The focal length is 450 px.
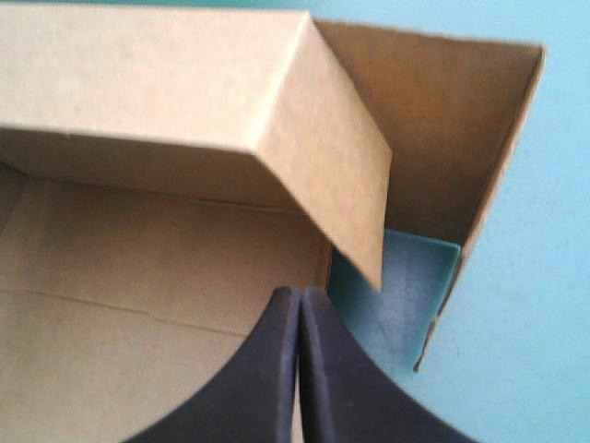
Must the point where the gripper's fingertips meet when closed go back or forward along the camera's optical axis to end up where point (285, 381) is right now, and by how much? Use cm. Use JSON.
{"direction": "back", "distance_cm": 4.6}

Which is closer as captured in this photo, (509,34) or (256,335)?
(256,335)

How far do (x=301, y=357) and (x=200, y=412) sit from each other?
3.8 cm

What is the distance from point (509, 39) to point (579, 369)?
27.3 centimetres

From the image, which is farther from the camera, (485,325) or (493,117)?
(485,325)

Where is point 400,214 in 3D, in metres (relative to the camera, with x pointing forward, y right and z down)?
(0.320, 0.075, 0.010)

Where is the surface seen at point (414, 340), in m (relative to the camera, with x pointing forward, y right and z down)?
(0.321, 0.084, 0.098)

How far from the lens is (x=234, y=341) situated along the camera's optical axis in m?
0.263

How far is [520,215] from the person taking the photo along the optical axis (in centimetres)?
34.4

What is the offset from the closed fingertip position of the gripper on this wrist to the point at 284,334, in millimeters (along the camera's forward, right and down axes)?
(-30, -3, -5)

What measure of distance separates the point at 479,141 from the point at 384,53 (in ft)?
0.226

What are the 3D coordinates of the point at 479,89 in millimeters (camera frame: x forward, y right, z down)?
(190, 77, -45)

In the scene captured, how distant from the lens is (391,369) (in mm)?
316

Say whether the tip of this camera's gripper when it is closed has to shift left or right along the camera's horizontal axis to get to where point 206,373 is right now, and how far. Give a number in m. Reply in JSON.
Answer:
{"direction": "left", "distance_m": 0.050}

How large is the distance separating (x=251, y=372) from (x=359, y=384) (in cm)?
1.8

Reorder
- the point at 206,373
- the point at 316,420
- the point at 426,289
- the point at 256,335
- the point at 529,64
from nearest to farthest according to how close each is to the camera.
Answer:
the point at 316,420, the point at 256,335, the point at 529,64, the point at 206,373, the point at 426,289

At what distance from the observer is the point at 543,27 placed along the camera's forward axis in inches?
15.94

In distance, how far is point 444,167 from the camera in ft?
0.813

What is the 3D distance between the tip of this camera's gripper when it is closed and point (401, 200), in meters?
0.194

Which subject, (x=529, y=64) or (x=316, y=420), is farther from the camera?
(x=529, y=64)

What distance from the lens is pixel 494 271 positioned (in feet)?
1.087

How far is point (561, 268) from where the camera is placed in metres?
0.326

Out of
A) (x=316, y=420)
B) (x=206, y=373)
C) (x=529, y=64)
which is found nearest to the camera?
(x=316, y=420)

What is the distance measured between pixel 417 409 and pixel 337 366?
0.017 m

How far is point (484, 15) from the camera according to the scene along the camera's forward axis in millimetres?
419

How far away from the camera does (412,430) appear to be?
6.2cm

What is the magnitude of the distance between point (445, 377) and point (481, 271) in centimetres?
7.9
